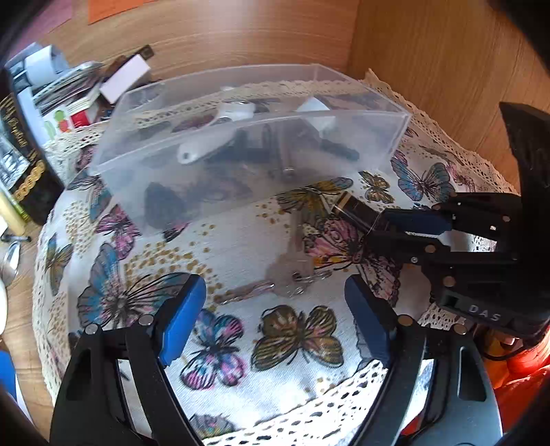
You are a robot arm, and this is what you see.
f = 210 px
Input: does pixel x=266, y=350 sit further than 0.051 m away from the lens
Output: yep
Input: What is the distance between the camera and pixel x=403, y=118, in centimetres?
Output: 15.5 cm
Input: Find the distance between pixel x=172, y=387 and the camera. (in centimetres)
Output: 8.1 cm
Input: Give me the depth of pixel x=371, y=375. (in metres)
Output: 0.093 m
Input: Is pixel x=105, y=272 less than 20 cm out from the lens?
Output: yep
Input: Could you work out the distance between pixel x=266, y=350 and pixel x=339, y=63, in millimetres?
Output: 549 mm
